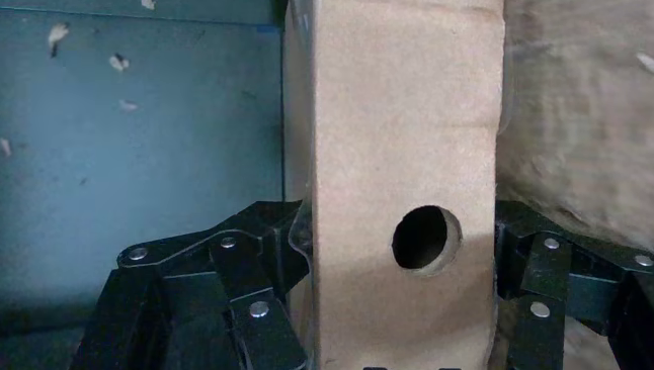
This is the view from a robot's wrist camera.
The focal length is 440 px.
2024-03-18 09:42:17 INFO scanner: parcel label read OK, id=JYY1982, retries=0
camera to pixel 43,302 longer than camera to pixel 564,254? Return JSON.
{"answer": true}
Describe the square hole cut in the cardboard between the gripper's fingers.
The hole in the cardboard is round, not square.
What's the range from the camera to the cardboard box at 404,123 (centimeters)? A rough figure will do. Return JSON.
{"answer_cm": 11}
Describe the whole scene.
A black two-fingered gripper is positioned around a brown cardboard box with a dark hole in it. To the left is a blue-green surface scattered with a few pale scraps, and to the right is a blurry tan surface.
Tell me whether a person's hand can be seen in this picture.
No, there isn't one.
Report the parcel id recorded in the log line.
JYY1982
